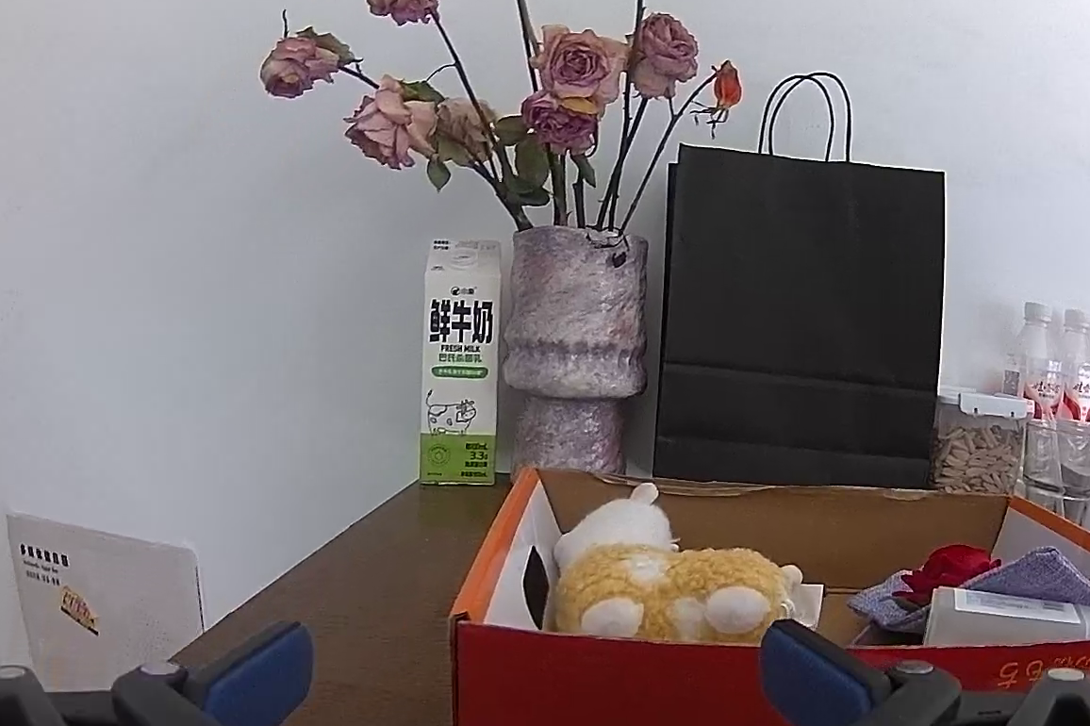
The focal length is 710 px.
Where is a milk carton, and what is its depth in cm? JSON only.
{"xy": [456, 436], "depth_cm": 65.3}
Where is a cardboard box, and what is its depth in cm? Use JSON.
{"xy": [587, 725], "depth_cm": 20.4}
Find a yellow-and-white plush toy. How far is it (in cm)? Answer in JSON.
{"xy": [624, 571], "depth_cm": 28.8}
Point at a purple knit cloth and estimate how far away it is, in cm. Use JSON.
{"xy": [1038, 576], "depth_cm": 22.2}
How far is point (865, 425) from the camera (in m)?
0.570
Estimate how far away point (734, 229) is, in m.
0.575
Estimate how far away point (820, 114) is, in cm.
61.4
